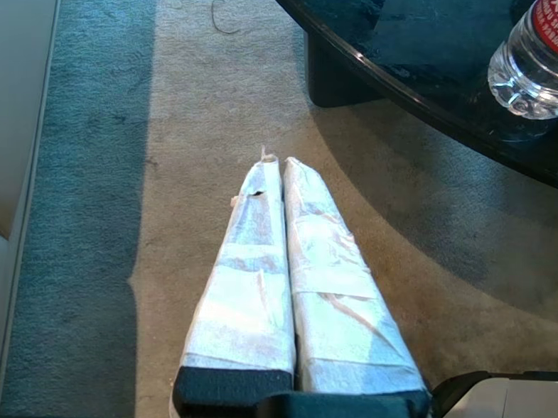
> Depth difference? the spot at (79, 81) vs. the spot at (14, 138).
Around 0.31 metres.
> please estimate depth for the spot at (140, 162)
Around 0.78 metres.
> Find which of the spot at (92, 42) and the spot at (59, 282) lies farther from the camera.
The spot at (92, 42).
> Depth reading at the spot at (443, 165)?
Around 0.82 metres.
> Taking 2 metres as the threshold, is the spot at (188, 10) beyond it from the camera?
No.
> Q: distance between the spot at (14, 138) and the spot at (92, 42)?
Around 0.43 metres.
